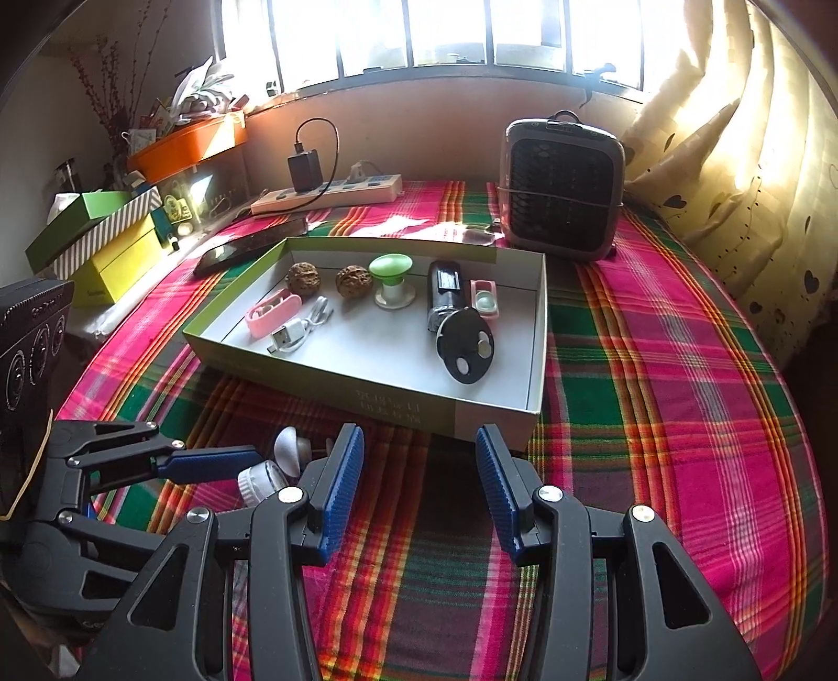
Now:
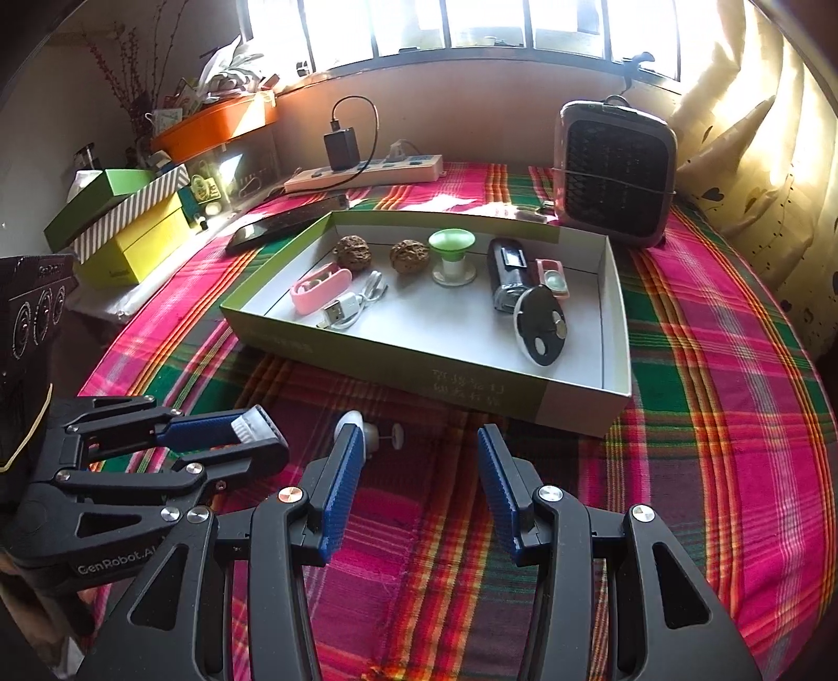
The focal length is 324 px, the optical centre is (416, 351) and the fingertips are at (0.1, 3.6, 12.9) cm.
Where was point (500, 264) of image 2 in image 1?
[434, 287]
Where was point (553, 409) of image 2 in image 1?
[471, 426]
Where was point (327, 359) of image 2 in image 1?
[274, 381]
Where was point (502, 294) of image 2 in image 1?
[433, 316]
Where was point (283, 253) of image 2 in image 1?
[242, 279]
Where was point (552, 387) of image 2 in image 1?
[461, 407]
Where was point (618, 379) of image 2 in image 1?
[534, 397]
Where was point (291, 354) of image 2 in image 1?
[245, 375]
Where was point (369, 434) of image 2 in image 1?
[303, 448]
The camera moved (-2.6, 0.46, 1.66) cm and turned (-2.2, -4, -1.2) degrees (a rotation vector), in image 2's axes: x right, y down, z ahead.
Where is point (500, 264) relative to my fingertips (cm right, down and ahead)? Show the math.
Match in image 1: (434, 287)
Lens distortion: too large to triangulate
Depth ≈ 20.5 cm
Right of the camera ≈ 5.6 cm
Down from the camera ≈ -5.8 cm
Offset = (right, down, depth) - fingertips = (5.6, -5.8, 20.5) - (0.1, 3.6, 12.9) = (5.5, -9.4, 7.6) cm
If I closed now, would that point be between the fingertips? no
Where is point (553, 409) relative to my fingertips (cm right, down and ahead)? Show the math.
Match in image 1: (471, 426)
Lens distortion: too large to triangulate
Depth ≈ 13.2 cm
Right of the camera ≈ 6.1 cm
Down from the camera ≈ 2.6 cm
Offset = (right, down, depth) - fingertips = (6.1, 2.6, 13.2) - (0.1, 3.6, 12.9) = (6.0, -1.0, 0.3) cm
If I closed now, would that point be between the fingertips? no
